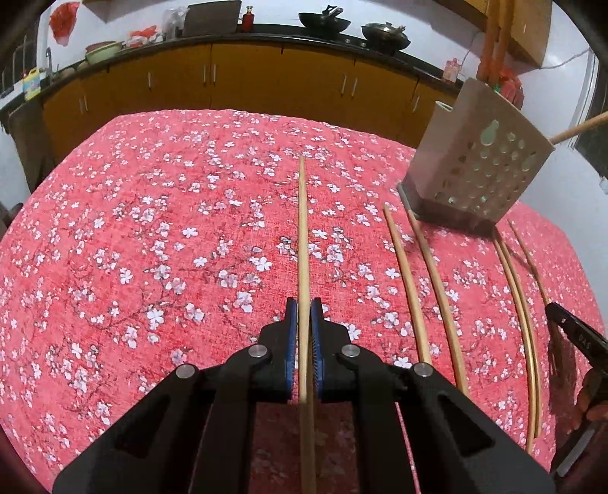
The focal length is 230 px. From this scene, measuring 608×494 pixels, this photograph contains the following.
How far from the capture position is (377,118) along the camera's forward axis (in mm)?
1174

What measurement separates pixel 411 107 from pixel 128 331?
151.0 centimetres

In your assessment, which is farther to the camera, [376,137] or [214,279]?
[376,137]

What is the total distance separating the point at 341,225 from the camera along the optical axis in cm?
18.1

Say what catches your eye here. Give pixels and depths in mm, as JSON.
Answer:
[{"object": "red cloth", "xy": [159, 235], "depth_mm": 145}]

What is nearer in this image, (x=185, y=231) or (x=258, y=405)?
(x=258, y=405)

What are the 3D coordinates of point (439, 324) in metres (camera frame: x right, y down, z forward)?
(0.096, 0.055, 0.138)

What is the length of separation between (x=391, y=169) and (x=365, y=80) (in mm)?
1115

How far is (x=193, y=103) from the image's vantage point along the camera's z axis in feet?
3.511

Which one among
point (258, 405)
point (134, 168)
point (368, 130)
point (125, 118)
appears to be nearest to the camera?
point (258, 405)

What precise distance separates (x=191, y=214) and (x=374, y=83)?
1299mm

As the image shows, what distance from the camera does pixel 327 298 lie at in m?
0.138

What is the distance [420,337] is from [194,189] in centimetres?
20.4

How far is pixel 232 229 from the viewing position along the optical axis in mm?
159

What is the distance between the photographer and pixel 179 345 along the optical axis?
0.104 meters

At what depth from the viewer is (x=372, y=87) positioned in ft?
3.373

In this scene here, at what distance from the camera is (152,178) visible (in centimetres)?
18.2

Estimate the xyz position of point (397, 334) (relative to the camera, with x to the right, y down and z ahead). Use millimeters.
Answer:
(58, 54, 130)
